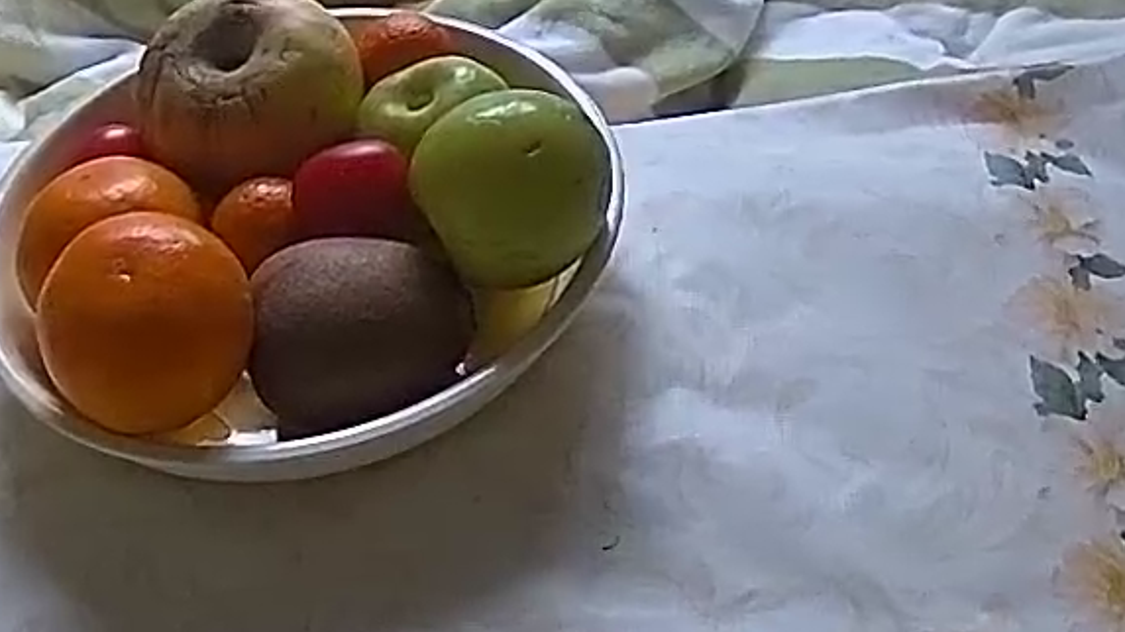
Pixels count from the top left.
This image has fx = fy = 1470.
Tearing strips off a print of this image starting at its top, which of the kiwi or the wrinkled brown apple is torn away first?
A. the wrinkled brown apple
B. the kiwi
A. the wrinkled brown apple

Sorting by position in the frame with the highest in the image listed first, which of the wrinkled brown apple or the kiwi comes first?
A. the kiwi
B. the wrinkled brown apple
B. the wrinkled brown apple

